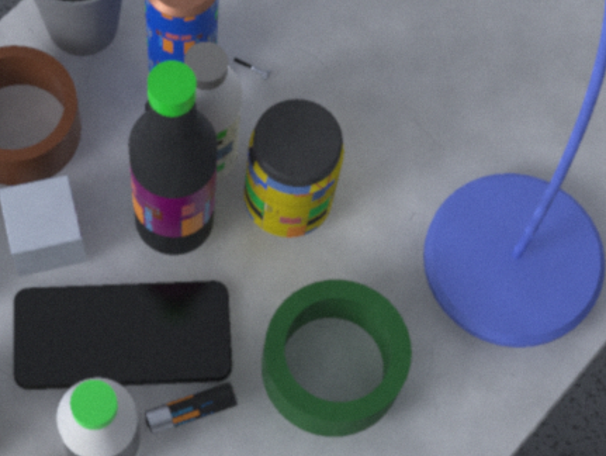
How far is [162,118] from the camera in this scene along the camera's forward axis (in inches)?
36.44

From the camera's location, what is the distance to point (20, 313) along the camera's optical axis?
1.080 meters

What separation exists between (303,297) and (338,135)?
11.9 cm

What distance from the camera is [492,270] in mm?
1108

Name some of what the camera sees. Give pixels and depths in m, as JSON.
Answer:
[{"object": "bottle", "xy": [99, 428], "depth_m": 0.946}, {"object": "cube", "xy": [42, 225], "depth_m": 1.059}]

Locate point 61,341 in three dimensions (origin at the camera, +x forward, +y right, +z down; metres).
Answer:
(1.074, -0.176, 0.082)

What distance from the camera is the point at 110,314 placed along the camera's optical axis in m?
1.084

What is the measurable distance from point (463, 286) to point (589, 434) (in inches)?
39.03

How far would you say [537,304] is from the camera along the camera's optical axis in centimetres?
110.2

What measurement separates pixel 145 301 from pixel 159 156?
0.531 ft

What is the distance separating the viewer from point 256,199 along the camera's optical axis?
107.8cm

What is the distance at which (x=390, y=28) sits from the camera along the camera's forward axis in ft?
3.918

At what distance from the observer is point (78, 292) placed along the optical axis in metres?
1.089

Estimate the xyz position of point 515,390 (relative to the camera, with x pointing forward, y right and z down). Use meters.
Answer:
(1.096, 0.156, 0.119)
